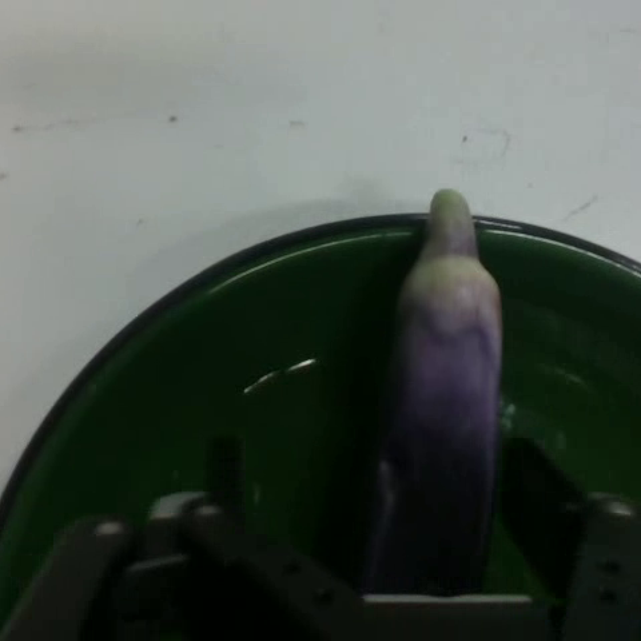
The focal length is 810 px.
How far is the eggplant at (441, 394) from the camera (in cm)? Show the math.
Real size ≈ 2.6 cm
Opposite edges: (386, 387), (499, 403)
Apparent size = √((499 - 386)² + (403 - 387)²) = 114 px
Distance = focal length · real size / apparent size = 810 · 2.6 / 114 = 18.5 cm
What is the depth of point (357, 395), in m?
0.221
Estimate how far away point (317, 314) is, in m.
0.220
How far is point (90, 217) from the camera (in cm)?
24.0
